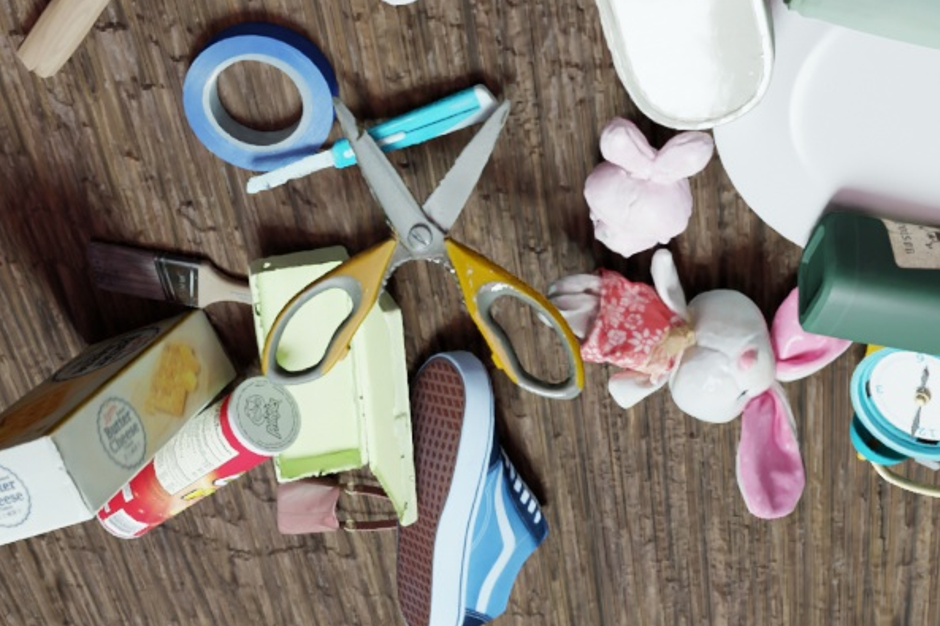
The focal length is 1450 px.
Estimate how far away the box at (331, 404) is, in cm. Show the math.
Edge pixels: (354, 257), (389, 503)
Real span across the view ≈ 16.5 cm
Span in pixels = sqrt((389 - 354)^2 + (503 - 257)^2) = 248 px
Distance = focal length * real span / span in pixels = 1450 * 16.5 / 248 = 96.5 cm
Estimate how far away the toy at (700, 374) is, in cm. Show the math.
Edge pixels: (549, 286), (802, 493)
Real span across the view ≈ 19.9 cm
Span in pixels = sqrt((802 - 549)^2 + (493 - 286)^2) = 327 px
Distance = focal length * real span / span in pixels = 1450 * 19.9 / 327 = 88.2 cm
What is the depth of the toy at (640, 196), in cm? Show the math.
Edge pixels: (673, 135), (634, 254)
Real span across the view ≈ 7.2 cm
Span in pixels = sqrt((673 - 634)^2 + (254 - 135)^2) = 125 px
Distance = focal length * real span / span in pixels = 1450 * 7.2 / 125 = 83.5 cm
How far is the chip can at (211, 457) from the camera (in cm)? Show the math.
Edge pixels: (97, 519), (295, 400)
Real span across the view ≈ 16.1 cm
Span in pixels = sqrt((295 - 97)^2 + (519 - 400)^2) = 231 px
Distance = focal length * real span / span in pixels = 1450 * 16.1 / 231 = 101.1 cm
